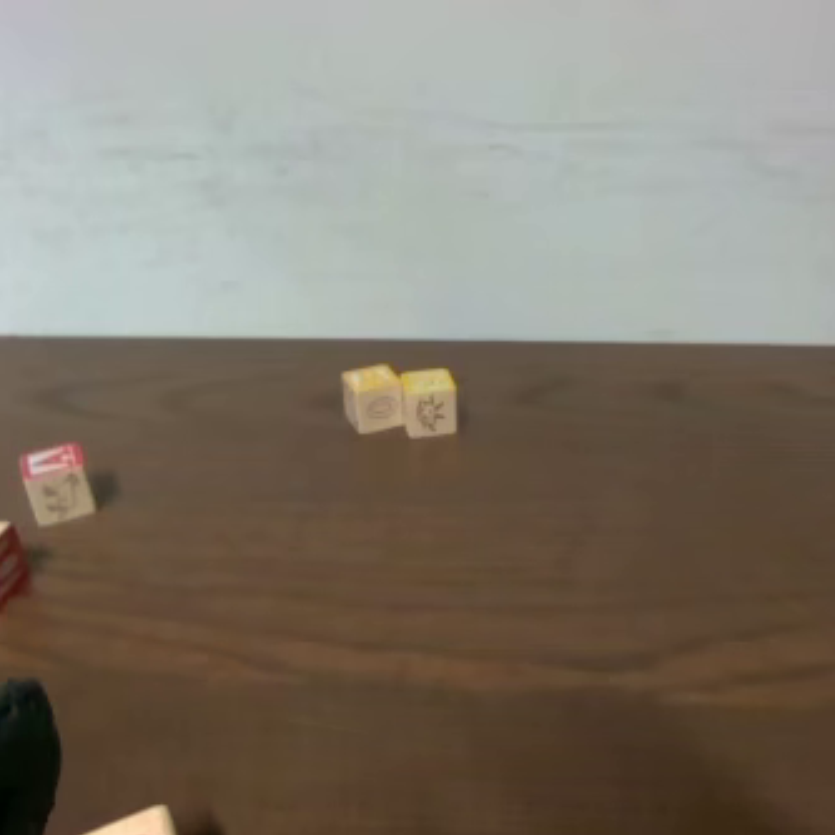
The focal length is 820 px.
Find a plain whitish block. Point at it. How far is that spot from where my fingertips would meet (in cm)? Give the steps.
Where the fingertips would meet: pixel (439, 746), depth ≈ 9.5 cm
Plain whitish block: pixel (374, 402), depth ≈ 47.9 cm
Forward = object depth - fingertip depth = 47.9 - 9.5 = 38.4 cm
Right of the fingertips ≈ -3.9 cm
Down from the fingertips ≈ -6.1 cm
Distance = sqrt(forward^2 + right^2 + down^2) = sqrt(38.4^2 + (-3.9)^2 + (-6.1)^2) = 39.1 cm
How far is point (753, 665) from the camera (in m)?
0.325
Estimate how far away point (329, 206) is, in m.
0.560
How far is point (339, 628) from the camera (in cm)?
35.2
